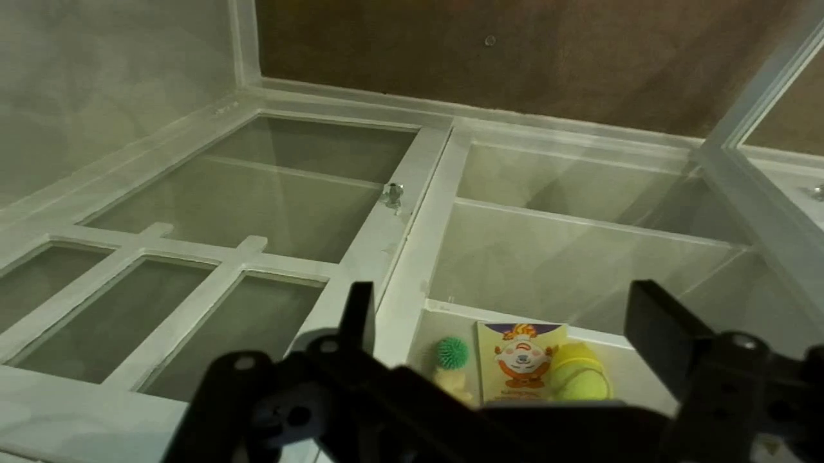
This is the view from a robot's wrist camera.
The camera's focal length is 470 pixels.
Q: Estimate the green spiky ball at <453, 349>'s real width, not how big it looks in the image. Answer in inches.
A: About 1.5 in.
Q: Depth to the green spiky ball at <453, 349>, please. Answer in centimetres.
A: It's 56.3 cm away.
